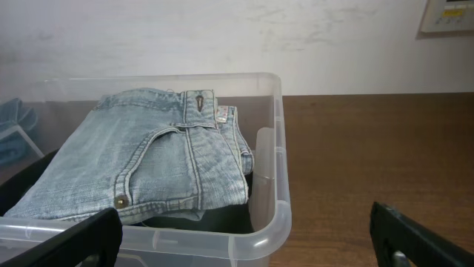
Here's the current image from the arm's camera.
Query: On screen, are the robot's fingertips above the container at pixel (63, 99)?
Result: No
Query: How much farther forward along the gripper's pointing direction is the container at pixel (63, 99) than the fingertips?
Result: 316 mm
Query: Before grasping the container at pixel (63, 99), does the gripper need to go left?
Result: Yes
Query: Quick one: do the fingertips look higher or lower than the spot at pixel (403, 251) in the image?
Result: Higher
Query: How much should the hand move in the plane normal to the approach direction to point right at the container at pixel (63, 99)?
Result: Left by 293 mm, down by 46 mm
